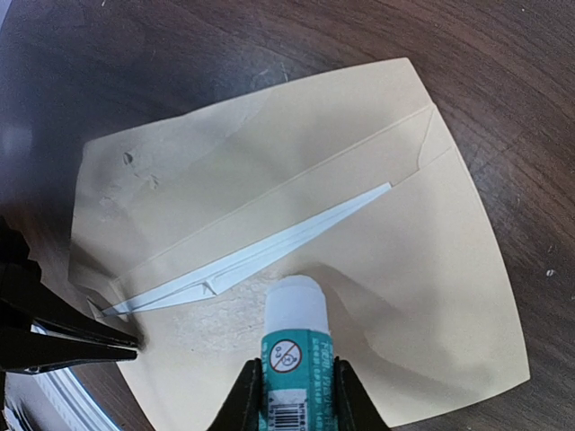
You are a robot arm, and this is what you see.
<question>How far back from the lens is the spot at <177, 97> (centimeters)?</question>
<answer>12.6 cm</answer>
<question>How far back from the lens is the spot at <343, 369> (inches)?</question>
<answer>3.1 in</answer>
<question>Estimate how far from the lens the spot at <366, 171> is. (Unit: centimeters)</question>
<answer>10.0 cm</answer>
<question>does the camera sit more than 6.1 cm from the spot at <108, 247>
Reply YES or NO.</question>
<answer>YES</answer>
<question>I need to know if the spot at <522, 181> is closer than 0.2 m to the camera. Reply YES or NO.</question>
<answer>YES</answer>
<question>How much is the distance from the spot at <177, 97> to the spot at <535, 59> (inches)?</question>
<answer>5.8 in</answer>
